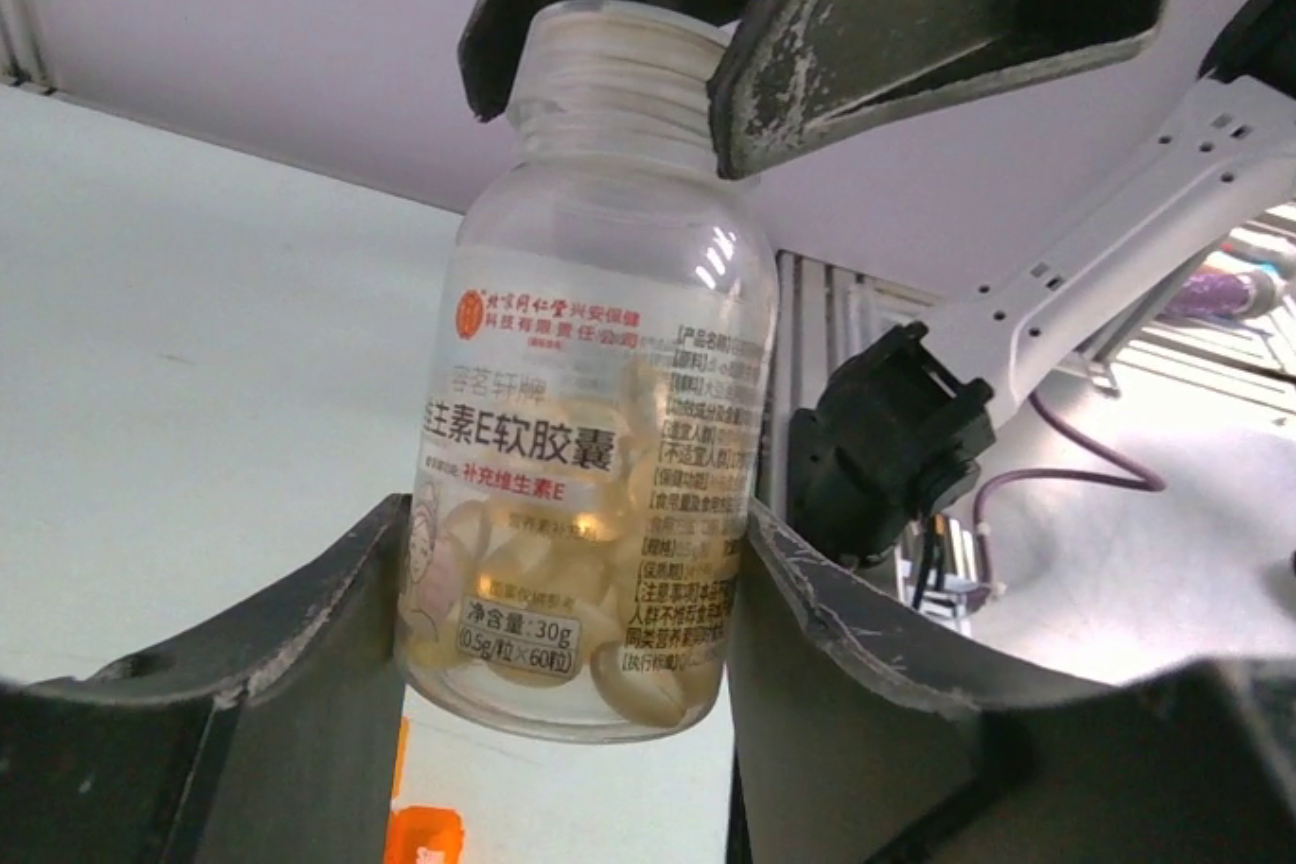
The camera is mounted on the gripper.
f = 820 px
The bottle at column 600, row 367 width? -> 1.8 inches
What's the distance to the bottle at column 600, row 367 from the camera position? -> 4.0 inches
